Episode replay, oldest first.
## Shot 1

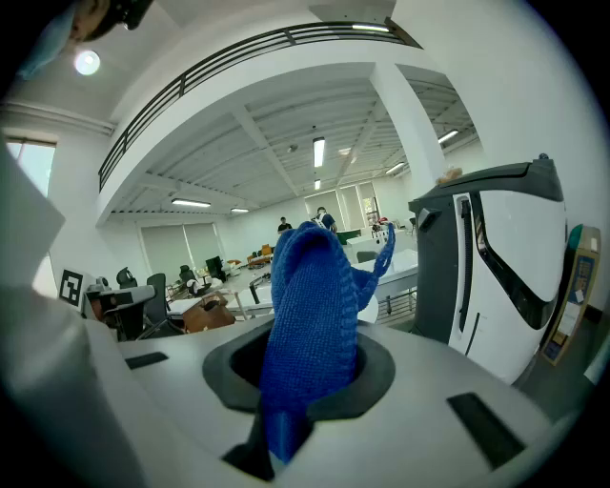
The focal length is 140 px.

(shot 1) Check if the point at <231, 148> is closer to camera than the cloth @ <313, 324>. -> no
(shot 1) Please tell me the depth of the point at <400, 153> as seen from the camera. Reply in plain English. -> The camera is separated from the point at <400, 153> by 3.50 metres.
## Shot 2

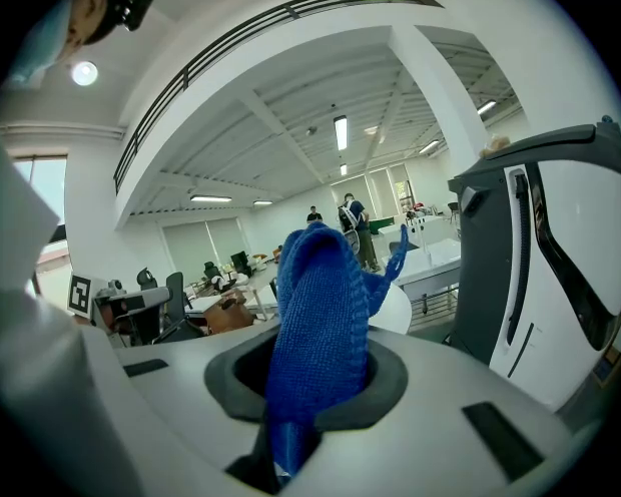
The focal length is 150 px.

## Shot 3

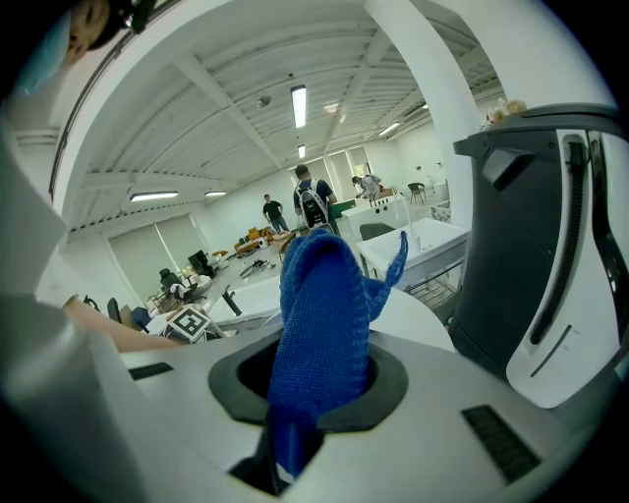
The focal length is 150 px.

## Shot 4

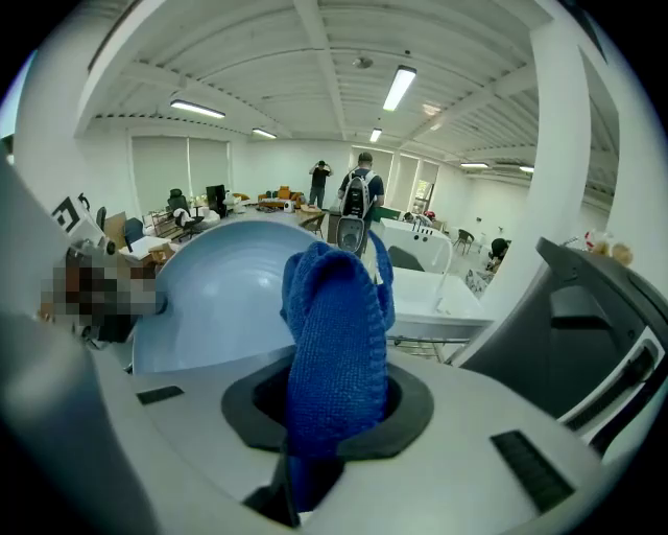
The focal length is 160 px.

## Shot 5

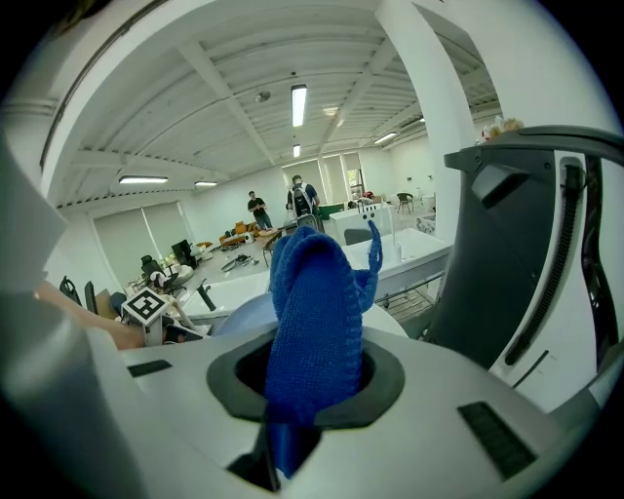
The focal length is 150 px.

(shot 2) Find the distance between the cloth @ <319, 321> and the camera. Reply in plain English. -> The picture puts the cloth @ <319, 321> at a depth of 0.06 metres.
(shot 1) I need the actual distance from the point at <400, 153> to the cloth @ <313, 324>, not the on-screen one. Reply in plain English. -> The 3D distance between the point at <400, 153> and the cloth @ <313, 324> comes to 5.31 metres.
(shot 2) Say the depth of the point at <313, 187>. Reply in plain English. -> Measured from the camera, the point at <313, 187> is 5.54 metres away.
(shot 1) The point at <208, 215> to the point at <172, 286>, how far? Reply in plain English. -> The point at <208, 215> and the point at <172, 286> are 3.16 metres apart.
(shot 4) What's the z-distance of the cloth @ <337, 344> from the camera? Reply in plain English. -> Relative to the camera, the cloth @ <337, 344> sits at a depth of 0.06 metres.
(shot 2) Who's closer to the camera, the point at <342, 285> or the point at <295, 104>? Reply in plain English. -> Of the point at <342, 285> and the point at <295, 104>, the camera is closer to the point at <342, 285>.
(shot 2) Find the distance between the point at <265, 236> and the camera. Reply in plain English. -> The depth of the point at <265, 236> is 6.05 metres.
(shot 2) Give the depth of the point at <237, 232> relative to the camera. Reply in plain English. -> From the lens, the point at <237, 232> is about 6.07 metres away.
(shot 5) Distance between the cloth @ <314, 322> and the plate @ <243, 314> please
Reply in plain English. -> The straight-line distance between the cloth @ <314, 322> and the plate @ <243, 314> is 0.30 metres.
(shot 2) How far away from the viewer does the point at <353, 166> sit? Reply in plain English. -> In camera coordinates, the point at <353, 166> has a depth of 4.97 metres.
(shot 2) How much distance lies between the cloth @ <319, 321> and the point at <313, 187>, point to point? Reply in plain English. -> The direct distance between the cloth @ <319, 321> and the point at <313, 187> works out to 5.96 metres.
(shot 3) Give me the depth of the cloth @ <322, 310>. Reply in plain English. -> The z-distance from the camera to the cloth @ <322, 310> is 0.06 metres.
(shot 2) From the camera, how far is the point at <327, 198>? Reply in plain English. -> The camera is separated from the point at <327, 198> by 5.55 metres.
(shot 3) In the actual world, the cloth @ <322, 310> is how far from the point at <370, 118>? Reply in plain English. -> Going straight from the cloth @ <322, 310> to the point at <370, 118> covers 5.15 metres.
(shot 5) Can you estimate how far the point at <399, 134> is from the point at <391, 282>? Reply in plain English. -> The direct distance between the point at <391, 282> and the point at <399, 134> works out to 5.37 metres.
